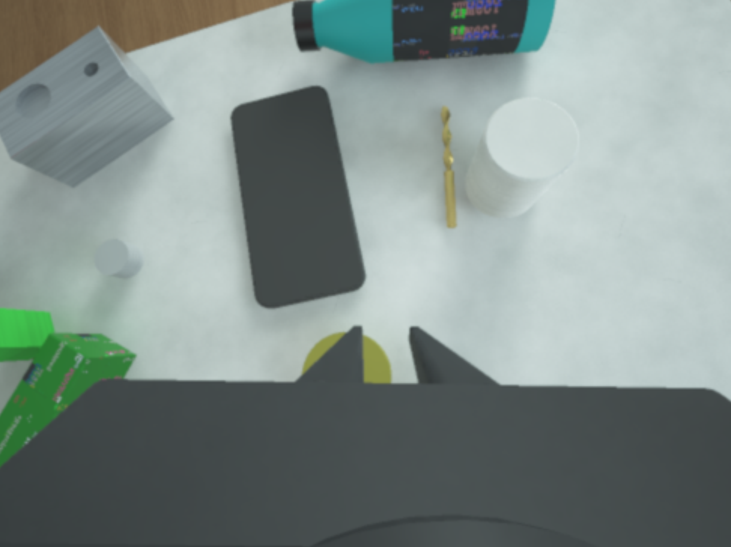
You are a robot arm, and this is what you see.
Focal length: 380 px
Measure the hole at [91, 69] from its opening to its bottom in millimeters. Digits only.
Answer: 5
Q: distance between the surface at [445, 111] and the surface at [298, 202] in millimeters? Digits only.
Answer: 115
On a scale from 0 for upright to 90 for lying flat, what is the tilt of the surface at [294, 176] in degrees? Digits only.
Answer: 90
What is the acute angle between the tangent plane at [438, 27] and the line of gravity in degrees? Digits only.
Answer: 31
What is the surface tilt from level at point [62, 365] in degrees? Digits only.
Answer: 0
